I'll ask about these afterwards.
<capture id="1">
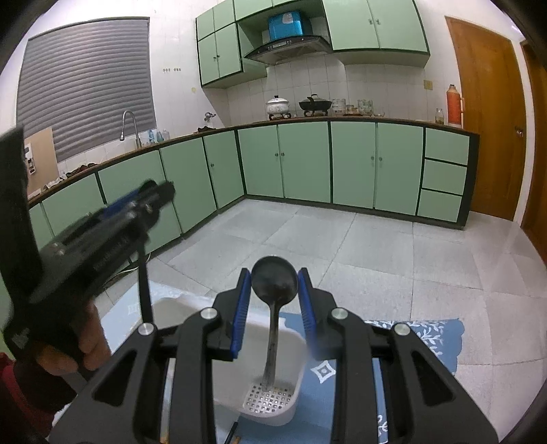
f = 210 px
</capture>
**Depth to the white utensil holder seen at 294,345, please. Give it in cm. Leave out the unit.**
13.4

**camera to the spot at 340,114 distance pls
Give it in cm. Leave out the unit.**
146.7

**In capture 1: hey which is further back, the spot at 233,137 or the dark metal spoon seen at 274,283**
spot at 233,137

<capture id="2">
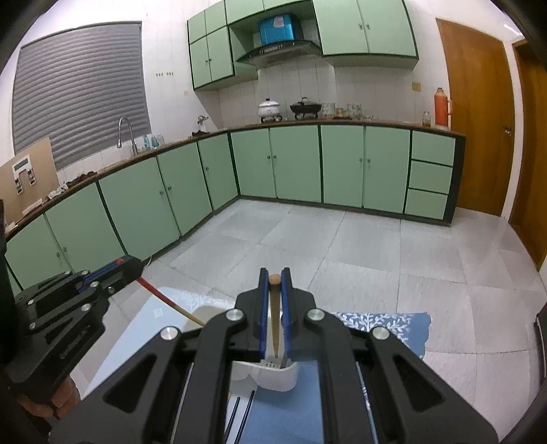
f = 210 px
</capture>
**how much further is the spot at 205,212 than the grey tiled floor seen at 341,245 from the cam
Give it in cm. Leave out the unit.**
49.1

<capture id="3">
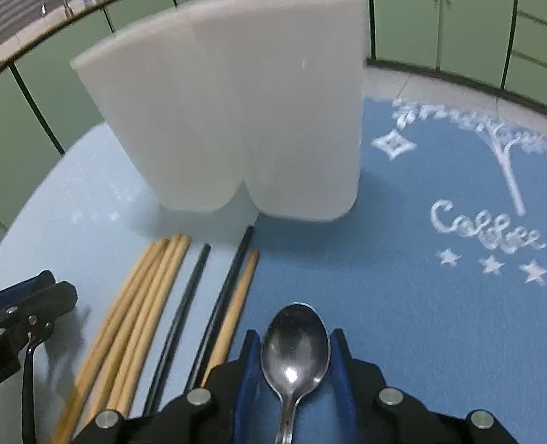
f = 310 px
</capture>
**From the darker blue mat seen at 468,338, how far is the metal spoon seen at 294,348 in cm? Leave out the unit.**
8.4

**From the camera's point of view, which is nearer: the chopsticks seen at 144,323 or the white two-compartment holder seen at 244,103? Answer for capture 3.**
white two-compartment holder

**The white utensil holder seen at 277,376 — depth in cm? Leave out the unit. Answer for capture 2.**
19.4

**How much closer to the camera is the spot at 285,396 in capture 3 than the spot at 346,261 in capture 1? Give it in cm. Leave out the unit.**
105.7

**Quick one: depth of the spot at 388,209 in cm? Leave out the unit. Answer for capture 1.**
150.4

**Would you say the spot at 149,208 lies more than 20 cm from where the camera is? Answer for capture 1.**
No

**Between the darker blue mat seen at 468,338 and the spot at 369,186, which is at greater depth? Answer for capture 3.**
spot at 369,186

